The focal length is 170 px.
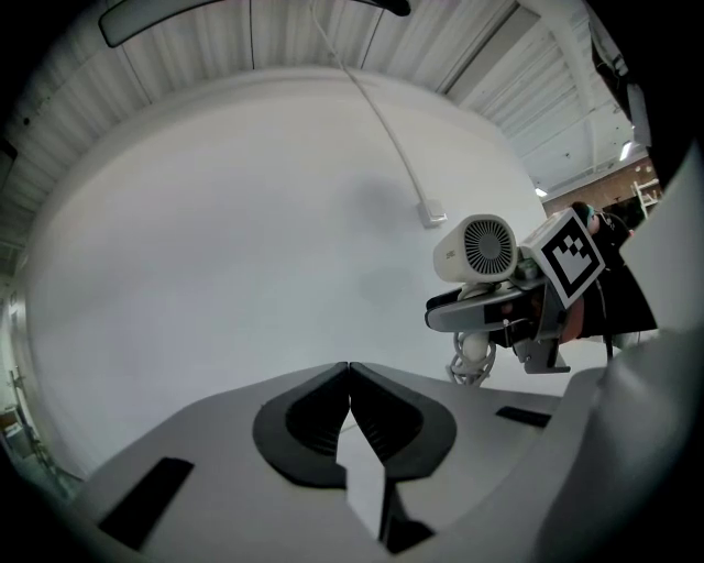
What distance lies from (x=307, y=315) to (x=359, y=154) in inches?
20.36

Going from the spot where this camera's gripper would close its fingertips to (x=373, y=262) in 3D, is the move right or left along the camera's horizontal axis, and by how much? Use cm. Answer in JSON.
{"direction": "right", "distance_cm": 5.0}

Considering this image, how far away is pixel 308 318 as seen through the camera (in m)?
0.38

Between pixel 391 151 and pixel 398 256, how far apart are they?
1.317 ft

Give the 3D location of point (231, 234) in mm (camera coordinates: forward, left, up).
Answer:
(358, 301, 116)

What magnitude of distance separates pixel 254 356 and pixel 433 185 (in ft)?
2.52

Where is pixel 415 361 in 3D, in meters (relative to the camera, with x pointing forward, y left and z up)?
(0.419, -0.179, -0.225)

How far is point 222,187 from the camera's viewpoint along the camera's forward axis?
36.2 cm

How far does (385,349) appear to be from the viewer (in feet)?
1.33

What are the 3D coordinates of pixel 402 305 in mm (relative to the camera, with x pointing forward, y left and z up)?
(430, -136, -66)

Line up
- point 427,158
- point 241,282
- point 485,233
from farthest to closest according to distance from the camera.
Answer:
point 427,158
point 241,282
point 485,233

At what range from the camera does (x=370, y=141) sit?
0.48 metres

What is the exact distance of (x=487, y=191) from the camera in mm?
618

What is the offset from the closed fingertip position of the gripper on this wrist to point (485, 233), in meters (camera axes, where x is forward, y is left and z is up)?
(0.014, -0.114, 0.096)

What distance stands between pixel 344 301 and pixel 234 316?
10.54 inches

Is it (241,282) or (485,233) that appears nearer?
(485,233)

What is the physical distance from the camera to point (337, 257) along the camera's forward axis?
40.8cm

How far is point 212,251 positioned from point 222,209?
0.12 m

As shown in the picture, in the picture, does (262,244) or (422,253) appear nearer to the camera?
(262,244)

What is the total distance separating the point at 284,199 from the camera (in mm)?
396

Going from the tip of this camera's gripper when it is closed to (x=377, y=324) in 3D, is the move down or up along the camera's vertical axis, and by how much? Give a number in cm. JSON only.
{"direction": "down", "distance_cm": 5.9}

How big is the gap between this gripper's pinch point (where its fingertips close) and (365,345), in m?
0.31

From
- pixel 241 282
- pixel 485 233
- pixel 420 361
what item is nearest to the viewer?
pixel 485 233

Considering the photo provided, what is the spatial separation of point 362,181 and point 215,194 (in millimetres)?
428

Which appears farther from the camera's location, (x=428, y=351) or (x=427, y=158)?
(x=427, y=158)

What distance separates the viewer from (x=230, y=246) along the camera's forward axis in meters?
0.35

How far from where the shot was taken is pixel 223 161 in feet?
1.21
